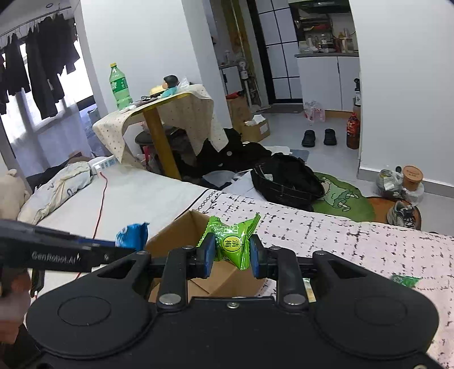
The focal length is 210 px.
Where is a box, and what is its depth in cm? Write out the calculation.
Pixel: (240, 113)
Opposite edges: (237, 97), (243, 126)
Span in the image = √((243 - 237)² + (126 - 97)²) = 30 px
Physical span ≈ 27.8 cm
Distance = focal length × physical span / span in the image = 210 × 27.8 / 30 = 194.6 cm
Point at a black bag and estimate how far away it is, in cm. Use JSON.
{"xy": [284, 180], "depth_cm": 104.8}
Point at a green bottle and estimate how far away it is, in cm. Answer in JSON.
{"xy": [117, 80], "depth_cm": 76.9}
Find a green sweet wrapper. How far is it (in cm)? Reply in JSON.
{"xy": [232, 238], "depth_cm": 13.2}
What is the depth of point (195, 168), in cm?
153.1
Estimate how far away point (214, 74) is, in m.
1.587
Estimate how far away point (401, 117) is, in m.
0.836
